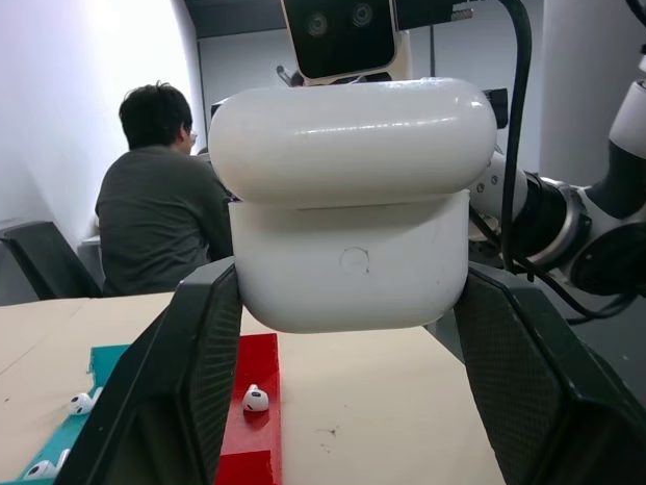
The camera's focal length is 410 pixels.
Measured from the camera, the teal tray seen at [104, 360] is 324 mm away.
From where the picture was taken, point [326, 454] is about 251 mm away.
As far as I can tell, point [369, 72] is 166 mm from the camera.
As far as I can tell, point [396, 197] is 78 mm from the camera.
The estimated distance from point [326, 454] to the teal tray seen at [104, 360] is 197 mm.
The z-distance from the camera to point [232, 359] is 85 mm.
Along the camera's viewing axis, point [356, 245] is 85 mm out.
Seen from the camera, point [107, 227] lies at a depth of 1123 mm.
